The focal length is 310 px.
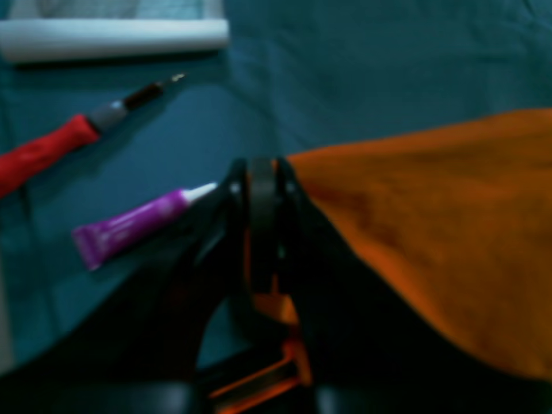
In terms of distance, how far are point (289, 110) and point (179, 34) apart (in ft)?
0.241

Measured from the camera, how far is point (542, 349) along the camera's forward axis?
19.3 cm

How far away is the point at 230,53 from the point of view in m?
0.183

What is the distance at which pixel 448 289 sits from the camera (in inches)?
7.51

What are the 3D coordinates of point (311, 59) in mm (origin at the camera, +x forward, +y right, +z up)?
(189, 21, 88)

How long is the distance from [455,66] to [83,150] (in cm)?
22.7

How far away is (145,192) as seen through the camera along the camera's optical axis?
0.176 m

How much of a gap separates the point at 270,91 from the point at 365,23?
0.234ft

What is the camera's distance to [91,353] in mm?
51

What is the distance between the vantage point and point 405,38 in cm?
19.5

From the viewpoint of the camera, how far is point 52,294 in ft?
0.558

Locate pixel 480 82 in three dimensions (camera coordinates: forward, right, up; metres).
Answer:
(0.200, 0.127, 0.078)

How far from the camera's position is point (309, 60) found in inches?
7.42

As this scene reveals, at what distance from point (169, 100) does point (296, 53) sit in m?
0.080

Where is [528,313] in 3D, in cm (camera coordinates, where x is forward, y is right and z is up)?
(19.4, 15.2, -6.4)

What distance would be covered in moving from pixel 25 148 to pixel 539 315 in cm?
30.6

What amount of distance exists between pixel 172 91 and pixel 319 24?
0.096 metres

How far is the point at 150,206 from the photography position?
0.169 m
